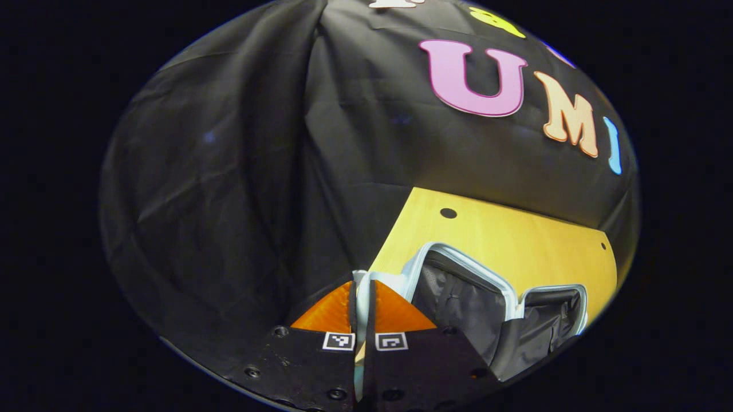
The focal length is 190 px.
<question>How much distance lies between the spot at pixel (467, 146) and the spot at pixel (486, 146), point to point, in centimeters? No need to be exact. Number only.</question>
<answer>7</answer>
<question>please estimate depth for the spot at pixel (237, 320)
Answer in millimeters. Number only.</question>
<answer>387</answer>
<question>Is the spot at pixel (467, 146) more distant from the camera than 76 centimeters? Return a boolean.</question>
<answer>False</answer>
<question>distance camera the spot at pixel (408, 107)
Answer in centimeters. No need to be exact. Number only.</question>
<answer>48</answer>
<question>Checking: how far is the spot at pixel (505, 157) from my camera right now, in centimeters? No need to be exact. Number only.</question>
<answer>44</answer>
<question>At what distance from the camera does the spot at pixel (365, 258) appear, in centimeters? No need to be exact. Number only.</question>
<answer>92</answer>
